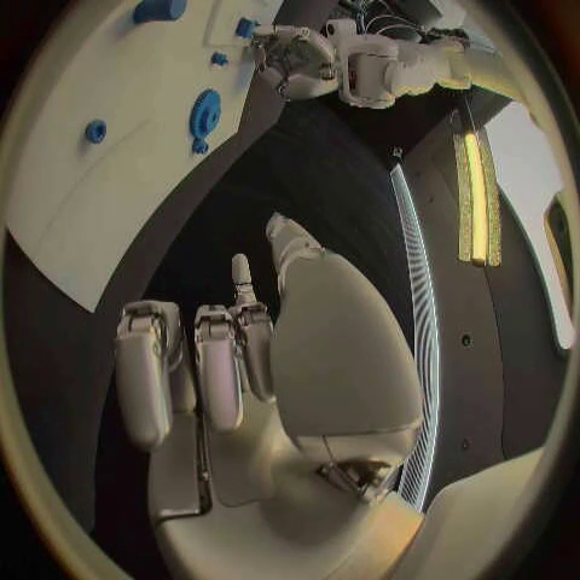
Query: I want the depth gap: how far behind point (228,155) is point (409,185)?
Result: 122 centimetres
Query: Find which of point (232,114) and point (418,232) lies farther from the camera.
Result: point (418,232)
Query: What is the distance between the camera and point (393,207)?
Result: 159 centimetres
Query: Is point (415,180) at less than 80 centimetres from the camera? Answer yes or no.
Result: no
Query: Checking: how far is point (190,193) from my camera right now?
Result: 27 centimetres
